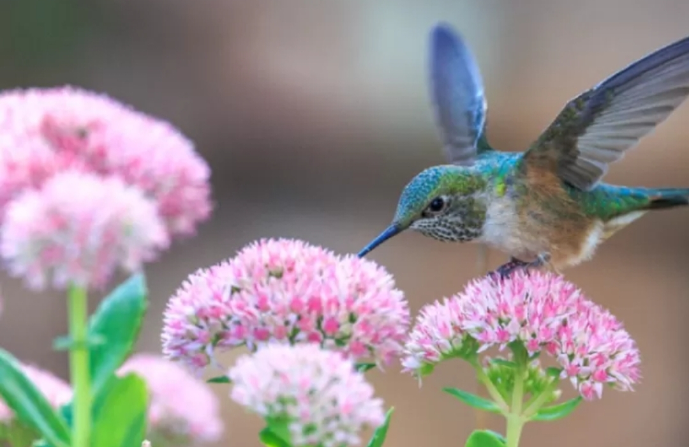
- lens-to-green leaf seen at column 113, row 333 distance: 349 mm
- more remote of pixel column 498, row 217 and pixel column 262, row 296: pixel column 498, row 217
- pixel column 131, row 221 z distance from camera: 325 mm
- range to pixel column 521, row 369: 409 mm
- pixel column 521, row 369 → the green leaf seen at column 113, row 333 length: 120 mm
